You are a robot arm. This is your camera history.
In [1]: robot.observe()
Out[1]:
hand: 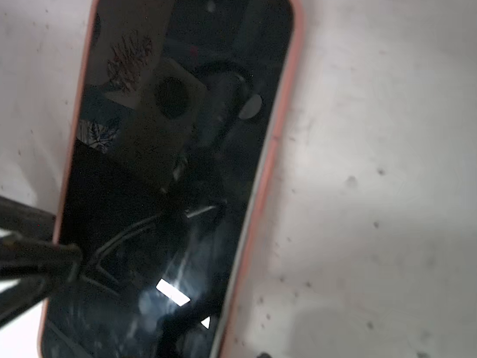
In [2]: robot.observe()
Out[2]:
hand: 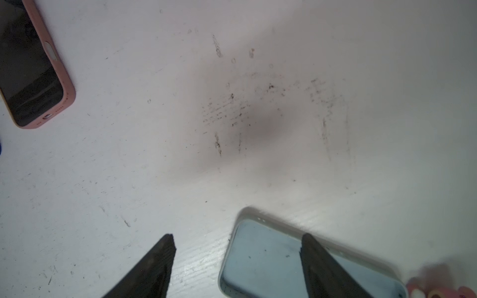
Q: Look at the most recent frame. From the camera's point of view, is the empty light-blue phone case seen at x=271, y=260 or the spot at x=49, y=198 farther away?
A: the spot at x=49, y=198
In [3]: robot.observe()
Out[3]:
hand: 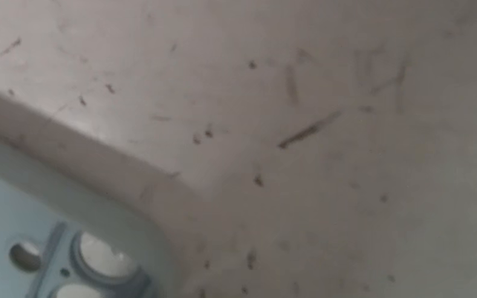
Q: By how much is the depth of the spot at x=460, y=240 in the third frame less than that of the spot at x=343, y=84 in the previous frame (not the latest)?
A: 5.5 cm
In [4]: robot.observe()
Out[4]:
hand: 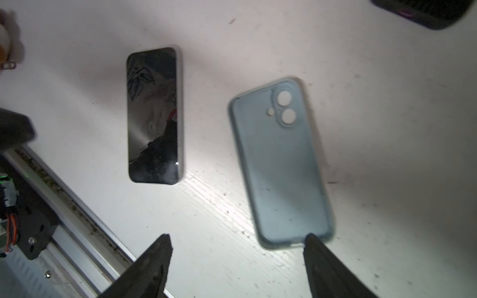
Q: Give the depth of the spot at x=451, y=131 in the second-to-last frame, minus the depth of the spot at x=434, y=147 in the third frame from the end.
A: -5.6 cm
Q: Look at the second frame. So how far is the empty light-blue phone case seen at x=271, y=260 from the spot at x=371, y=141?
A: 13.4 cm
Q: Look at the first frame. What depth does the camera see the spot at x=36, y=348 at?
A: 11.6 cm
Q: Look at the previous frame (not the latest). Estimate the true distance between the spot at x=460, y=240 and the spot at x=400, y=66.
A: 3.4 cm
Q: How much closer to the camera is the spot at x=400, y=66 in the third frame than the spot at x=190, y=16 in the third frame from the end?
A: 8.4 cm
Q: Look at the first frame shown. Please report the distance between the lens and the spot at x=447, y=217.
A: 10.3 cm
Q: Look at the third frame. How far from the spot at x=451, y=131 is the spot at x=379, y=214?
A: 1.8 cm
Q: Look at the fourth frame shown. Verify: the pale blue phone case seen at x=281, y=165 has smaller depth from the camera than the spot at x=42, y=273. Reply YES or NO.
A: YES
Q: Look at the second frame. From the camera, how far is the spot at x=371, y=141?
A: 14.3 cm
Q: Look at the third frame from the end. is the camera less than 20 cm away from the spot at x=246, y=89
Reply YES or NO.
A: YES
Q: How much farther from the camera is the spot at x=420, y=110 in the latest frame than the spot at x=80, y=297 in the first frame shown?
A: 3.8 cm
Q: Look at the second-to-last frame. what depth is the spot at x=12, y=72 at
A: 7.0 cm
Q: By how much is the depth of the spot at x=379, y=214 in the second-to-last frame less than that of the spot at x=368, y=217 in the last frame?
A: 6.7 cm
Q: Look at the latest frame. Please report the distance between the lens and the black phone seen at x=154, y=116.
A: 19.9 cm
